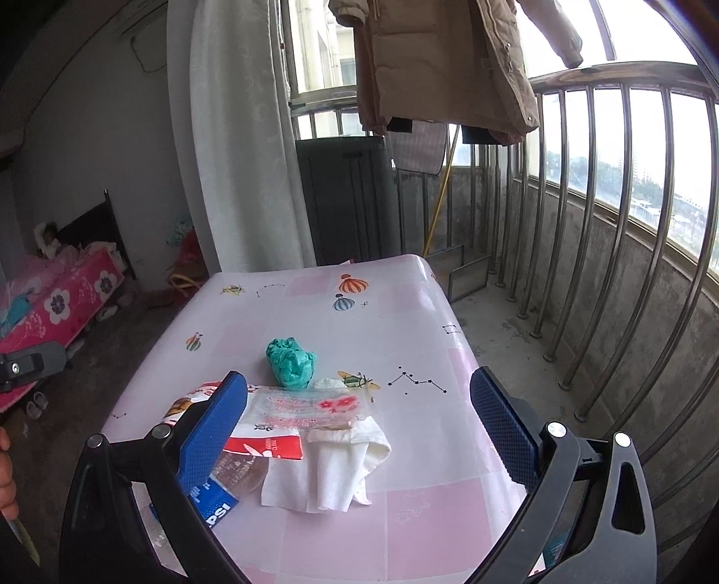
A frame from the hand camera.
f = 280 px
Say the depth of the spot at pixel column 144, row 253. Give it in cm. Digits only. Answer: 169.2
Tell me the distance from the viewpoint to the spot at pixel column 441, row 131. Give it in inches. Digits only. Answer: 45.3
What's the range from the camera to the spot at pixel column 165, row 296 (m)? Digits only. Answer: 1.767
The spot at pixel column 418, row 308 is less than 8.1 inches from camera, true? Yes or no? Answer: no
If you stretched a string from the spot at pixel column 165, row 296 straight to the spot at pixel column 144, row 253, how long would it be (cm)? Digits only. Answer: 40.2
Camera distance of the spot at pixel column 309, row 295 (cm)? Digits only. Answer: 56.9
